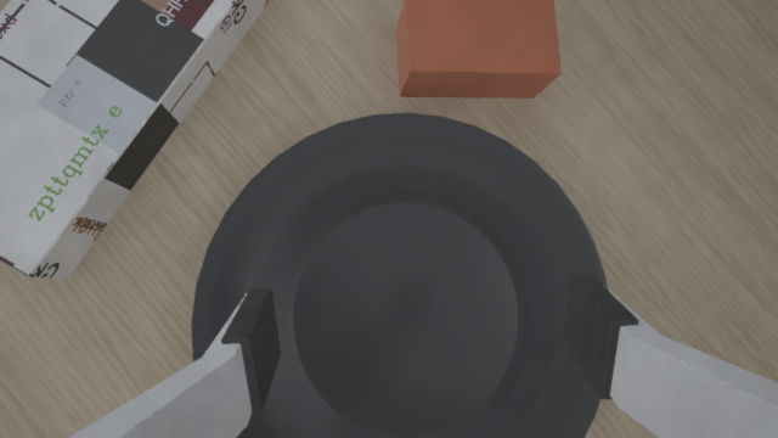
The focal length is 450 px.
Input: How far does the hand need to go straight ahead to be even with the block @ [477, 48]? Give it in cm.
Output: 13.9 cm.
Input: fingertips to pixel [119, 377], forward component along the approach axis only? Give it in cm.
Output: 7.4 cm.
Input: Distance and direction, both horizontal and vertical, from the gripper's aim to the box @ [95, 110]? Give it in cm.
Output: 14.3 cm to the left / 4.9 cm up.
